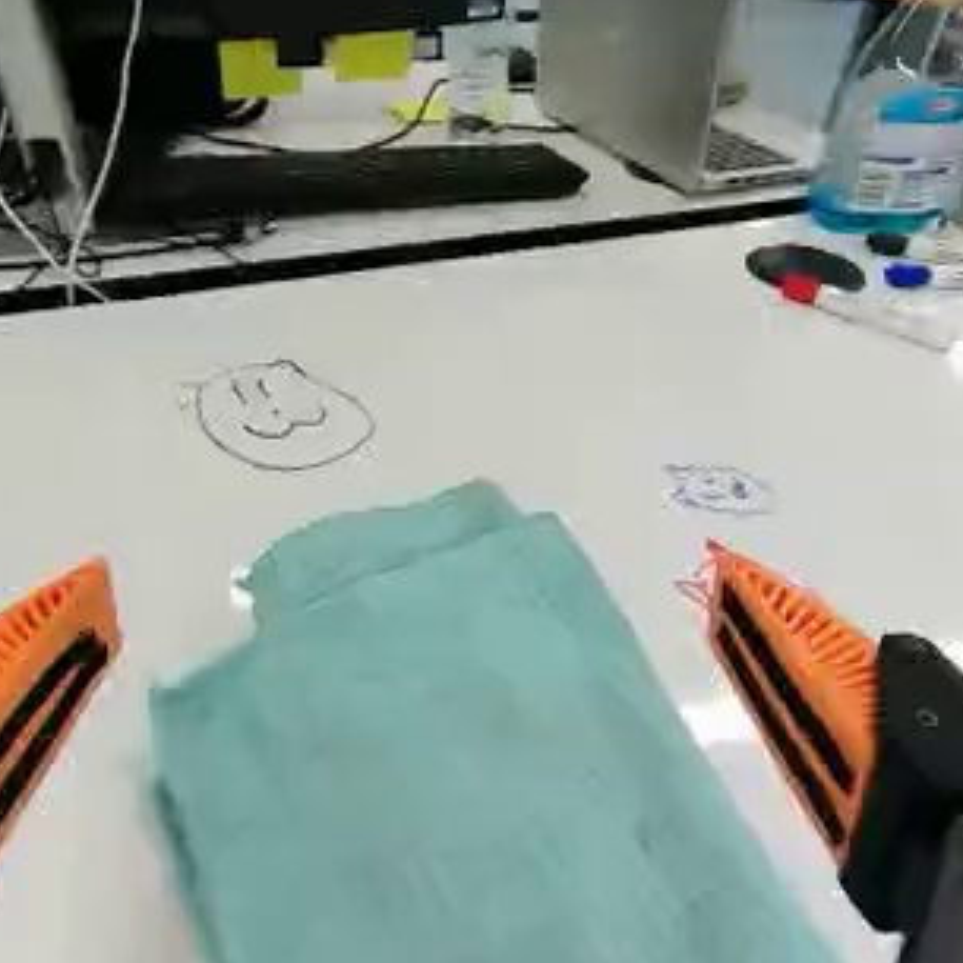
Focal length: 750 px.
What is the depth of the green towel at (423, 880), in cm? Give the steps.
Real size ≈ 18.3 cm
Endpoints: (207, 954), (721, 780)
Size in pixels = sqrt((721 - 207)^2 + (954 - 780)^2) = 543 px
Distance = focal length * real size / size in pixels = 750 * 18.3 / 543 = 25.3 cm
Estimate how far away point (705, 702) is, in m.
0.305
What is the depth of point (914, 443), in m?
0.434
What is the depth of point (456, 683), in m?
0.292
